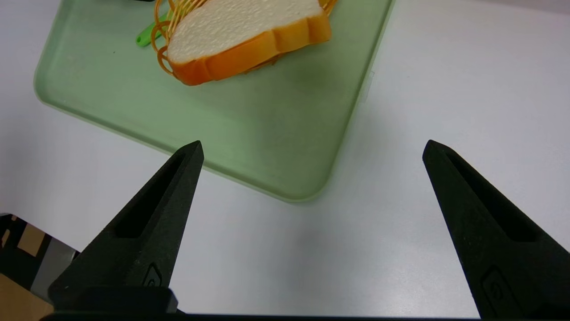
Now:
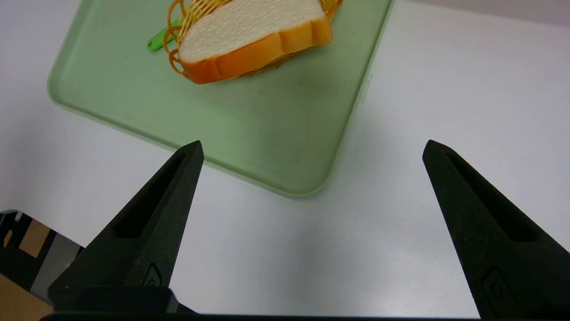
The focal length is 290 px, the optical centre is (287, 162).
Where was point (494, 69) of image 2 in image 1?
[505, 65]
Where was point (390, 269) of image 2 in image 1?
[392, 276]
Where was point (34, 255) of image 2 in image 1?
[33, 254]
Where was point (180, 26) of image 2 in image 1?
[168, 21]
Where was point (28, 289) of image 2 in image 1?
[28, 288]
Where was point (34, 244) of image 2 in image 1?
[32, 243]
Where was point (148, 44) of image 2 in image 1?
[137, 39]
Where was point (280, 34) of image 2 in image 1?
[274, 32]
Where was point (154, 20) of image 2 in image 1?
[142, 13]
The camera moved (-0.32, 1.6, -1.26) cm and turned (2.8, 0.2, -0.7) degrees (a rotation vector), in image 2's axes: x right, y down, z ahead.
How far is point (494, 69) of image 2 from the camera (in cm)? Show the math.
Same point in image 1: (505, 65)
Lens distortion: small
Corrected for the turn = (505, 65) rotated by (-2.8, -0.2, 0.7) degrees = (501, 83)
Disparity in y = 83 - 69 = 14 px
Pixels from centre = 83 - 162 = -79 px
Depth = (focal length × move down - pixels from centre × move ahead) / disparity = (290 × 1.6 - (-79) × (-1.26)) / 14 = (464 - 99.54) / 14 = 364.46 / 14 = 26.0 cm
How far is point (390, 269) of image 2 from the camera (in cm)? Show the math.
Same point in image 1: (392, 276)
Lens distortion: small
Corrected for the turn = (392, 276) rotated by (-2.8, -0.2, 0.7) degrees = (392, 294)
Disparity in y = 294 - 269 = 25 px
Pixels from centre = 294 - 162 = 132 px
Depth = (focal length × move down - pixels from centre × move ahead) / disparity = (290 × 1.6 - 132 × (-1.26)) / 25 = (464 - (-166.32)) / 25 = 630.32 / 25 = 25.2 cm
